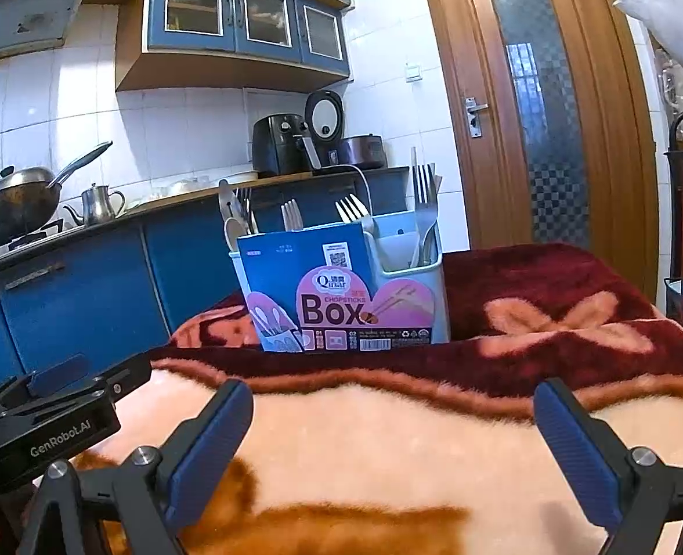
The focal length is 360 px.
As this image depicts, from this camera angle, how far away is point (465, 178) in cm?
144.0

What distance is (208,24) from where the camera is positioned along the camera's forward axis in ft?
3.187

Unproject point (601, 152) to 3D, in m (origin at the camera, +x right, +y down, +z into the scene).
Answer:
(1.000, -0.505, 1.059)

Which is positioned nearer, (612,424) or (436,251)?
(612,424)

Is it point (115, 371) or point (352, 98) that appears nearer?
point (115, 371)

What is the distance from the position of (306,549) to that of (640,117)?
1.575 metres

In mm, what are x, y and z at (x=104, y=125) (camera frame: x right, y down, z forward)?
(-890, -544, 1002)

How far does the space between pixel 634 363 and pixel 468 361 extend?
0.124 metres

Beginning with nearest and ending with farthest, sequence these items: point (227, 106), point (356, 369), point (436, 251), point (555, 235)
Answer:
point (356, 369) < point (436, 251) < point (555, 235) < point (227, 106)

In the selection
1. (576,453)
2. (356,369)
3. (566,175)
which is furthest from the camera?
(566,175)

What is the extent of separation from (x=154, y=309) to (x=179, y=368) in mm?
492

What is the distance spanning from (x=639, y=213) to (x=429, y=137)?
38.88 inches

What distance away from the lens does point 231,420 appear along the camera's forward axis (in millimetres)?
100

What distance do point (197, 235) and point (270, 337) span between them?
23.63 inches

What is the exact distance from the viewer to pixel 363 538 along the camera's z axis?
12.1cm

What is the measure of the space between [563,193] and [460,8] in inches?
37.12

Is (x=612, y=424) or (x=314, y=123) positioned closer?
(x=612, y=424)

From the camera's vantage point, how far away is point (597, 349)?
0.668 feet

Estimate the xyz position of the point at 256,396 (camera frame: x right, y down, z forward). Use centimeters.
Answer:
(-6.8, 9.1, 26.0)

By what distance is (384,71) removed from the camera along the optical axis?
1520 millimetres

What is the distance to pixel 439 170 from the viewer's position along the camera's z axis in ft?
5.019

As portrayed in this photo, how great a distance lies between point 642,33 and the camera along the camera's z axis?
0.756 m

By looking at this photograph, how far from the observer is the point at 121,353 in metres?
0.676
